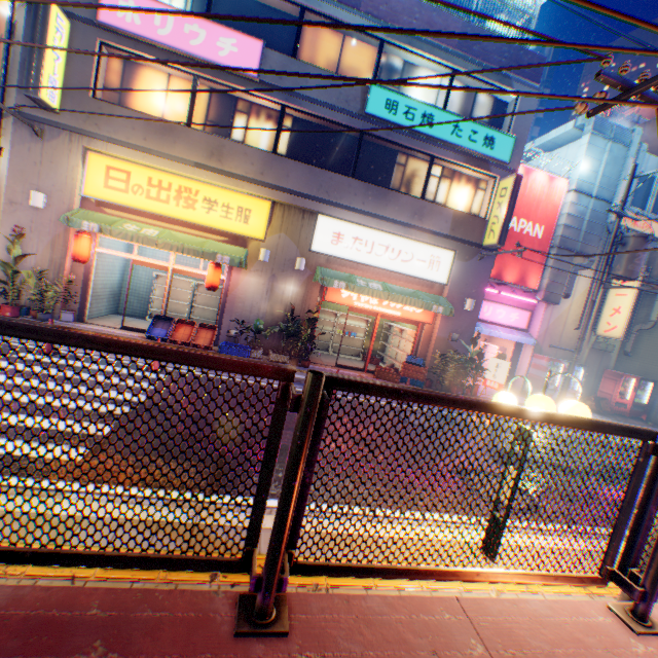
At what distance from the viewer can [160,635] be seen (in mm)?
1494

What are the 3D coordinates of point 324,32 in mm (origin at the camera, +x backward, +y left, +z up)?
(-11156, 157, 10058)

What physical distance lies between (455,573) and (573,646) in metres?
0.70

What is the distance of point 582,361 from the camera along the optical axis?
54.4 feet

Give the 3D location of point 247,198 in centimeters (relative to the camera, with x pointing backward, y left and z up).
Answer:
(-1101, 273, 435)

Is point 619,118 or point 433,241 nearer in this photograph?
point 433,241

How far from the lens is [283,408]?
1.72 metres

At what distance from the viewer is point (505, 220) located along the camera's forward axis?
11.8 meters

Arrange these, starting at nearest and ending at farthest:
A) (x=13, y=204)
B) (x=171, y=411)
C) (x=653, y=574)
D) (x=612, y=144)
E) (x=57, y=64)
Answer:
(x=653, y=574) < (x=171, y=411) < (x=57, y=64) < (x=13, y=204) < (x=612, y=144)

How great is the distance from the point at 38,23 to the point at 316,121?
7679 millimetres

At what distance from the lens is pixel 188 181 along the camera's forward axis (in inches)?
418

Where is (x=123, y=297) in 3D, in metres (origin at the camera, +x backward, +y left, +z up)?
(-13.69, 8.53, 1.30)

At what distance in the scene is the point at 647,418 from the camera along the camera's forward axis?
16.6 meters

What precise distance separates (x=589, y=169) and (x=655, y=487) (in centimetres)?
1743

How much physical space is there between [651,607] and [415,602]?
188 centimetres

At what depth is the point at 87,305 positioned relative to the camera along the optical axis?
35.4ft

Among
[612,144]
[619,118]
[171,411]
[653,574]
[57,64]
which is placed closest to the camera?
[653,574]

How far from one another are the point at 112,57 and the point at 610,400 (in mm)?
21657

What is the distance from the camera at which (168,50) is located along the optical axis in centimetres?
988

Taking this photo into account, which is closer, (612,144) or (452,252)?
(452,252)

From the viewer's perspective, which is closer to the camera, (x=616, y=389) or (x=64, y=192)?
(x=64, y=192)

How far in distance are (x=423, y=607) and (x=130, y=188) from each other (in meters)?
12.4

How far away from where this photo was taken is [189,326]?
37.1ft
